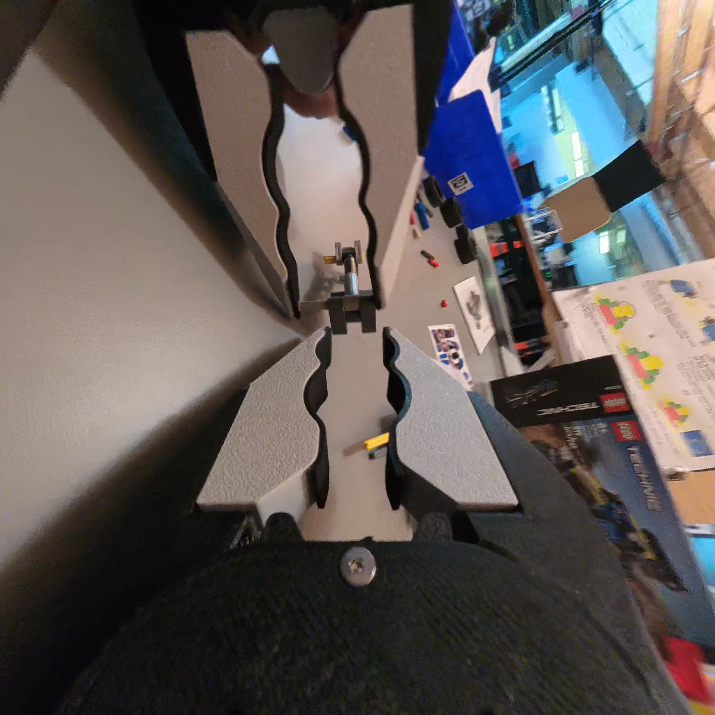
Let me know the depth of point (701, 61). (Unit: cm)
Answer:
around 402.3 centimetres
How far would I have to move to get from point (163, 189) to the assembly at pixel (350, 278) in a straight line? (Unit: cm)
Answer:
around 8.6 centimetres
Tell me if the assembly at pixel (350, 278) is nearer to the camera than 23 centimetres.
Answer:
yep
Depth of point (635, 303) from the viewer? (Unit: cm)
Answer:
around 46.0 centimetres
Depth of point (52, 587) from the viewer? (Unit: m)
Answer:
around 0.071 metres
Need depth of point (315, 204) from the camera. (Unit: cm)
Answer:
around 20.2 centimetres
